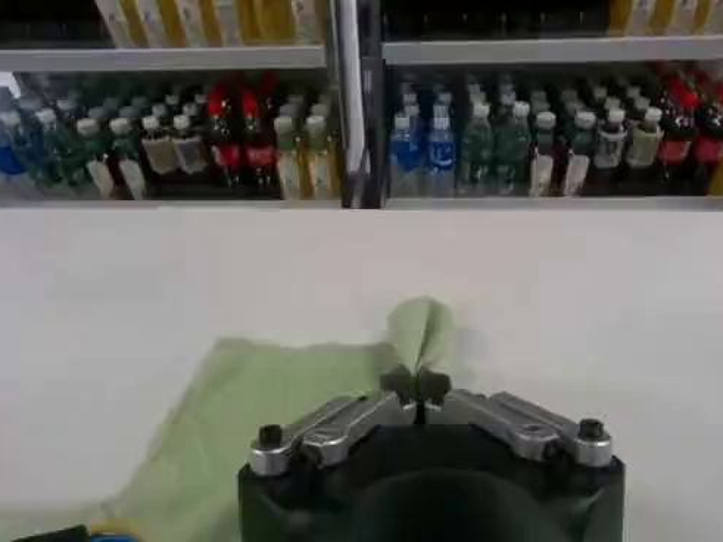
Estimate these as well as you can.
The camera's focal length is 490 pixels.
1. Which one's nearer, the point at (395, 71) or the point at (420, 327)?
The point at (420, 327).
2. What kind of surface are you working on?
I'm working on a plain white surface, like a tabletop.
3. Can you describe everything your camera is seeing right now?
My gripper is pinching a light green cloth that lies partly spread out on a white surface. Behind it are shelves packed with rows of bottled drinks, with caps and labels in several colors. Something dark with a bit of orange and blue pokes in at the bottom left corner.
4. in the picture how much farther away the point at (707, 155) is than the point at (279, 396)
74.4 cm.
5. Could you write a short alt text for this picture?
A robot gripper pinches a pale green cloth on a white surface in front of shelves of bottled drinks.
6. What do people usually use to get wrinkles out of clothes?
An iron
